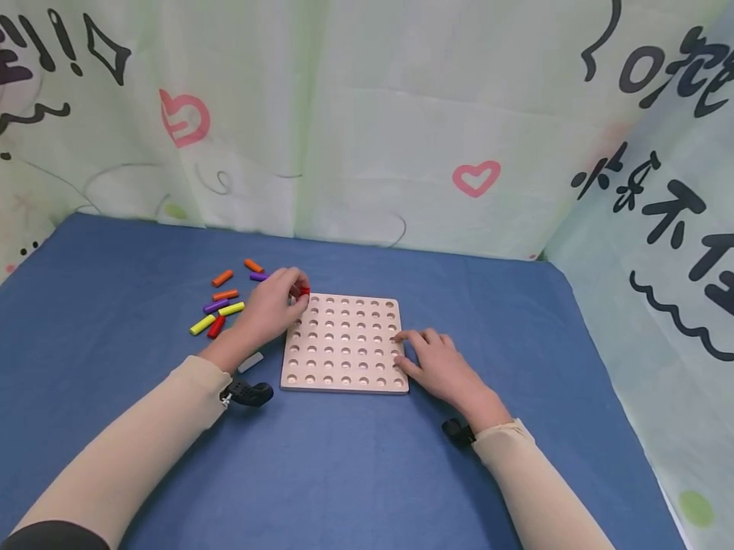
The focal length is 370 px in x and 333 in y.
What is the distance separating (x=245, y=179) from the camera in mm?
658

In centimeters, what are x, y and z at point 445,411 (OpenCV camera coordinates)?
(11.4, 22.3, 55.1)

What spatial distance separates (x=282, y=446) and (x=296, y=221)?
0.436 m

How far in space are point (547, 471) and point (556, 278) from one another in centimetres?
49.1

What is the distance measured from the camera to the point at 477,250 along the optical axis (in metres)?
0.798

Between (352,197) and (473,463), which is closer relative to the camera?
(473,463)

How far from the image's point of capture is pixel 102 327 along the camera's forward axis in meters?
0.548

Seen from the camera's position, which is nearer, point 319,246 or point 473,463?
point 473,463

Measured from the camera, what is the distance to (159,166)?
59.9 centimetres

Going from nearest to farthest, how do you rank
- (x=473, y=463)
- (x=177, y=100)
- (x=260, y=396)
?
(x=260, y=396) → (x=473, y=463) → (x=177, y=100)

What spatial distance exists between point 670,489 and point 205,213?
0.886 m

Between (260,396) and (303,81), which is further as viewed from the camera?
(303,81)

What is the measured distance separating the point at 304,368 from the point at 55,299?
41.2cm

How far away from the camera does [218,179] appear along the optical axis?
66.4 cm

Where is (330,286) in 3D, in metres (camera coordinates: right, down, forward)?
(-0.069, 0.024, 0.682)

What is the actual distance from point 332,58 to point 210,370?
1.548ft

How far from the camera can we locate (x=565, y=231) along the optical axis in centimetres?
82.0

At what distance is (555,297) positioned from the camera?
75.9cm

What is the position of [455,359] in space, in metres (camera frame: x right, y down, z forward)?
(0.124, 0.133, 0.533)

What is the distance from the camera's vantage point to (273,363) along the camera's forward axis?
1.812 feet

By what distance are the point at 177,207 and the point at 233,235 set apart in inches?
4.54

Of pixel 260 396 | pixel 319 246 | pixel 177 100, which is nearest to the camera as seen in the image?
pixel 260 396

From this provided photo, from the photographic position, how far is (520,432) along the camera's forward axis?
1.443 feet
